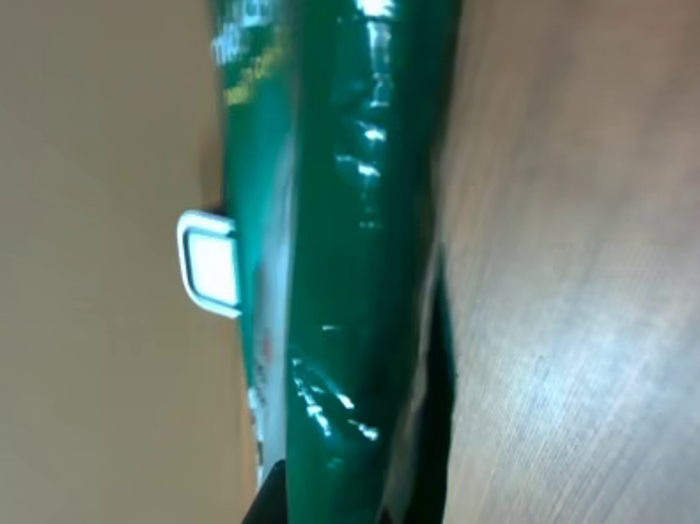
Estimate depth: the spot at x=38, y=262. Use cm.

about 44.5 cm

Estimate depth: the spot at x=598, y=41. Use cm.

about 28.4 cm

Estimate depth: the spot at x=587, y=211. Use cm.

about 31.4 cm

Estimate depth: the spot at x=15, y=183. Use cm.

about 40.6 cm

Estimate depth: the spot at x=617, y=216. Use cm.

about 30.3 cm

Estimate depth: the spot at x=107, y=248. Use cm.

about 48.5 cm

